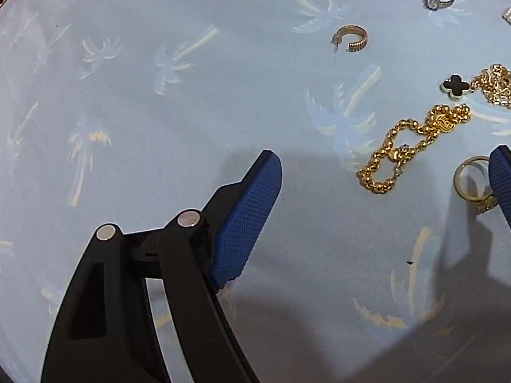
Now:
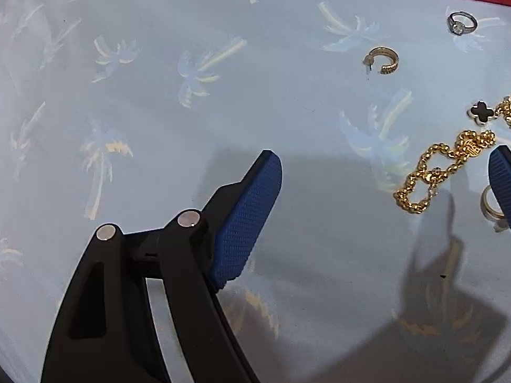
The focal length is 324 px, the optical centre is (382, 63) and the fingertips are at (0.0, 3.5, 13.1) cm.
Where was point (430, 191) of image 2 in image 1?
[396, 170]
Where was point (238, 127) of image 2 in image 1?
[208, 112]
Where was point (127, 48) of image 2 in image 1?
[112, 45]
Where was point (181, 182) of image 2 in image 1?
[154, 166]
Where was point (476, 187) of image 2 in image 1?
[448, 166]
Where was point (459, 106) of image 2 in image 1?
[432, 81]
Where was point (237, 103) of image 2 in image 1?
[208, 89]
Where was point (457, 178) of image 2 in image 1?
[426, 156]
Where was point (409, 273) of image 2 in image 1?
[373, 259]
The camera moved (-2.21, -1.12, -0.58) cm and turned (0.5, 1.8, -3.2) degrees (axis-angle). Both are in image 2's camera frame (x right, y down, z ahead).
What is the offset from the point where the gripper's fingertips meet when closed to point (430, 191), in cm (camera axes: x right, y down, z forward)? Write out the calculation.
Same point in image 1: (396, 170)
Lens distortion: small
Without the rotation = (396, 170) rotated by (-0.5, -1.8, 3.2) degrees = (380, 173)
Parallax in x = 380 - 430 = -50 px
Pixels from centre = 380 - 382 = -2 px
Depth = (focal length * move right - pixels from centre * move ahead) / parallax = (324 * (-2.21) - (-2) * (-0.58)) / (-50) = (-716.04 - 1.16) / (-50) = -717.2 / (-50) = 14.3 cm
Right of the camera ~ 2.2 cm
Down from the camera ~ 6.0 cm
From the fingertips = (right, down, depth) - fingertips = (2.2, 6.0, 14.3) - (0.0, 3.5, 13.1) = (2.2, 2.5, 1.2) cm
Between the fingers? no
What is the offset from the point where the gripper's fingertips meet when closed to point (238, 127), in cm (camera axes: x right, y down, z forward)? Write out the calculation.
Same point in image 1: (208, 112)
Lens distortion: too large to triangulate
Estimated depth ~ 14.5 cm
Right of the camera ~ -7.1 cm
Down from the camera ~ 3.1 cm
From the fingertips = (right, down, depth) - fingertips = (-7.1, 3.1, 14.5) - (0.0, 3.5, 13.1) = (-7.1, -0.4, 1.4) cm
Between the fingers? no
